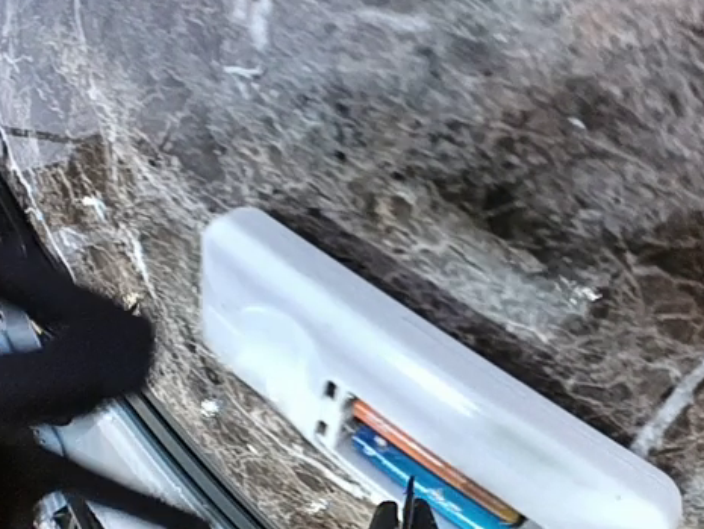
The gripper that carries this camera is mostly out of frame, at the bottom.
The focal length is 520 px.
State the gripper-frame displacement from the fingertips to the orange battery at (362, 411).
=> Left by 0.9 cm; up by 1.0 cm; forward by 2.2 cm.
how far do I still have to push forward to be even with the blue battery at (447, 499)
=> 0.8 cm.
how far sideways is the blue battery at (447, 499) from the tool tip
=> Right by 0.9 cm.
